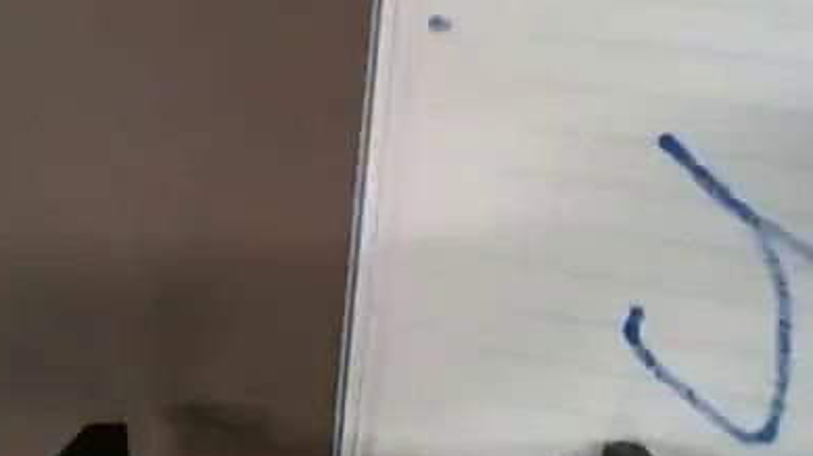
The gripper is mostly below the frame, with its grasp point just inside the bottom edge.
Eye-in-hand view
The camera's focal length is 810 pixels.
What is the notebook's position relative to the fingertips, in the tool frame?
6.0 cm to the right, then 5.3 cm up, then 1.2 cm back
